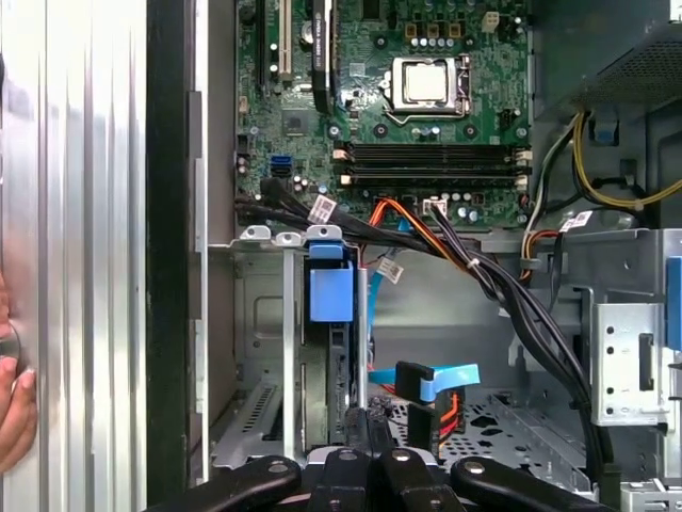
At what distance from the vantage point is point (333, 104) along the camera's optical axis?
0.337 m

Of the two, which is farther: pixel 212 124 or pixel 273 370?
pixel 273 370

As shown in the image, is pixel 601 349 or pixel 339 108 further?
pixel 339 108

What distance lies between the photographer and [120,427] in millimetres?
367

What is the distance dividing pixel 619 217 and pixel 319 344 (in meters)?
0.305

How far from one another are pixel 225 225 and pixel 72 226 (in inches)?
6.13

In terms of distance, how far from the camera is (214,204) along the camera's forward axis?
0.945 ft

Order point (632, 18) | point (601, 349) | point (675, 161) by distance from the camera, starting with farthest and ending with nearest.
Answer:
point (675, 161), point (632, 18), point (601, 349)

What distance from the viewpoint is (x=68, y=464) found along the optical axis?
366 millimetres

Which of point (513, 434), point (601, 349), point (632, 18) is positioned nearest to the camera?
point (601, 349)

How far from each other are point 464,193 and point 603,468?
21.6cm

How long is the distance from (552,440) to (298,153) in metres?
0.284

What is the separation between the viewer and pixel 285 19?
1.115ft

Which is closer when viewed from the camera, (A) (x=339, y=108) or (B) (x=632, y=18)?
(B) (x=632, y=18)

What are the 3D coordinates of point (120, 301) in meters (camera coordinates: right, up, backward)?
(-0.193, -0.035, -0.367)

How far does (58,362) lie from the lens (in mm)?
367

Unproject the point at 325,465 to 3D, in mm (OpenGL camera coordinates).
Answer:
(-4, -53, -110)

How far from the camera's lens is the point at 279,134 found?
13.77 inches

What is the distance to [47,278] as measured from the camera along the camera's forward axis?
0.366 meters

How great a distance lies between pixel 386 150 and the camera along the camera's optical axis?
1.130 ft

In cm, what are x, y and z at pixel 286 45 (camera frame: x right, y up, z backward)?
(-4.4, 17.3, -33.7)

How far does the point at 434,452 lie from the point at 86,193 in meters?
0.353

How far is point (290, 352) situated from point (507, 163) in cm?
24.5
